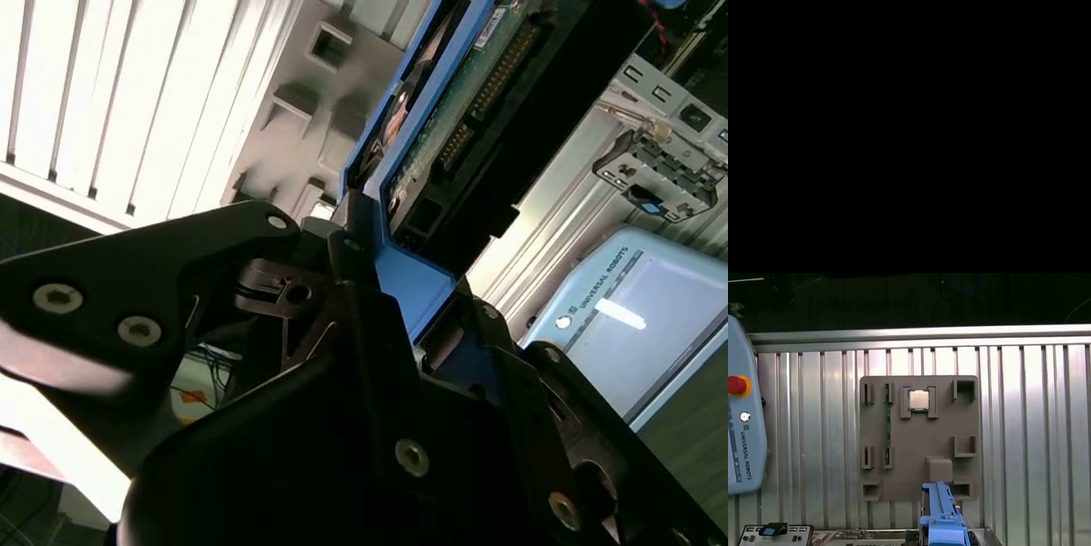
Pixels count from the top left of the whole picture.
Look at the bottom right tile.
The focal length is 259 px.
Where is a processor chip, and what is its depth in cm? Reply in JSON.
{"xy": [918, 399], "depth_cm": 43.7}
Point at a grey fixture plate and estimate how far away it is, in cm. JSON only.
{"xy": [920, 437], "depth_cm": 44.8}
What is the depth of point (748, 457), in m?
0.419
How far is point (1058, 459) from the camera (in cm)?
45.8
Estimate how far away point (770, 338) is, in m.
0.455
